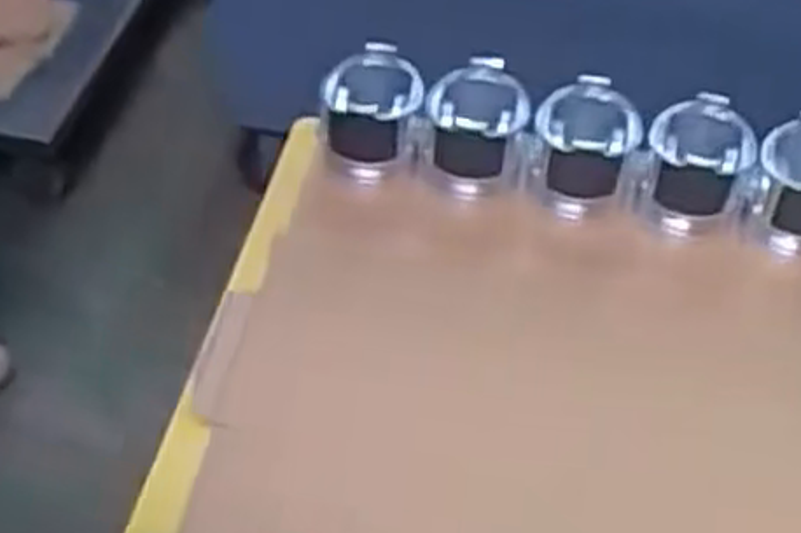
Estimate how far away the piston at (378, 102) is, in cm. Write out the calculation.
Edge pixels: (371, 41), (371, 182)
Real size ≈ 11.8 cm
Size in pixels = 182 − 41 = 141 px
Focal length ≈ 1180 px
Depth = focal length × real size / size in pixels = 1180 × 11.8 / 141 = 98.8 cm
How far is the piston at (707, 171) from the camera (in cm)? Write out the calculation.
Edge pixels: (701, 92), (701, 230)
Real size ≈ 11.3 cm
Size in pixels = 230 − 92 = 138 px
Depth = focal length × real size / size in pixels = 1180 × 11.3 / 138 = 96.6 cm
